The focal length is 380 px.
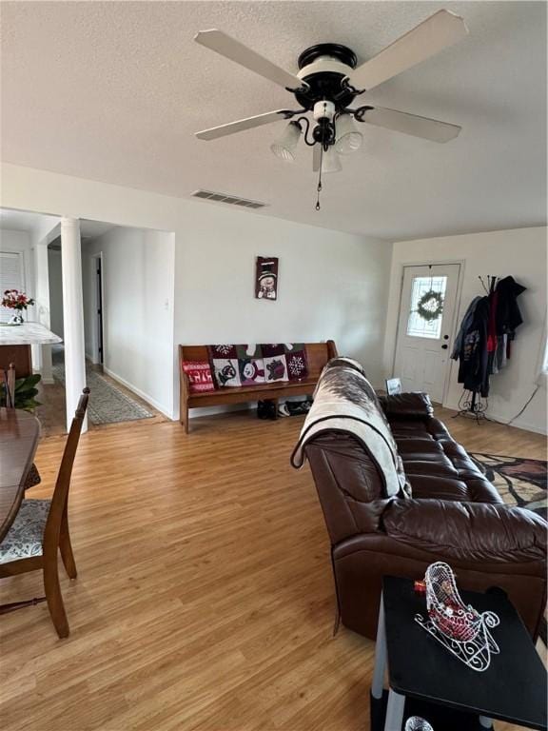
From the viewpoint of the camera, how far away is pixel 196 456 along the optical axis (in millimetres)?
3492

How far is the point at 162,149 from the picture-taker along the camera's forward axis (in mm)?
2686

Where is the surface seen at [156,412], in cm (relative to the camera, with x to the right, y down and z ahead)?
(-143, 57, 466)

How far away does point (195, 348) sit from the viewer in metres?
4.28

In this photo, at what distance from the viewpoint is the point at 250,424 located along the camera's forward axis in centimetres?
445

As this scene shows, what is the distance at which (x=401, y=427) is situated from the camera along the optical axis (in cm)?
307

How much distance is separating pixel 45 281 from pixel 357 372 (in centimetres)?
543

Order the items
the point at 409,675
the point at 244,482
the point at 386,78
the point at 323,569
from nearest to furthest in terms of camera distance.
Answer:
the point at 409,675 < the point at 386,78 < the point at 323,569 < the point at 244,482

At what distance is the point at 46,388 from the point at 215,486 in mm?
3784

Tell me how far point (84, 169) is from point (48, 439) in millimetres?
2461

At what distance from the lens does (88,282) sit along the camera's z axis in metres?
7.58

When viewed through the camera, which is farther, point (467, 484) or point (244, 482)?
point (244, 482)

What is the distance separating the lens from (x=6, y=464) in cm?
148

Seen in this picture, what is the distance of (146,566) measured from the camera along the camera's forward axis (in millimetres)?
2053

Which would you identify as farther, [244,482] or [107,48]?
[244,482]

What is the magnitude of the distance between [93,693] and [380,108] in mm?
2505

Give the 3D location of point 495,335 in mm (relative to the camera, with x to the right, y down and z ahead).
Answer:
(2691, -365, 4648)

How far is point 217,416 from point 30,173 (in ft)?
9.77

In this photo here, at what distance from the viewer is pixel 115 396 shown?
523 centimetres

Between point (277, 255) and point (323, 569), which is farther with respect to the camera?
point (277, 255)

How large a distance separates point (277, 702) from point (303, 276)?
4.49 metres

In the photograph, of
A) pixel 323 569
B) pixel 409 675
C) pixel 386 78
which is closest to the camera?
pixel 409 675

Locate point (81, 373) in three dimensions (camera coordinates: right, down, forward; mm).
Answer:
(-1906, 80, 3779)
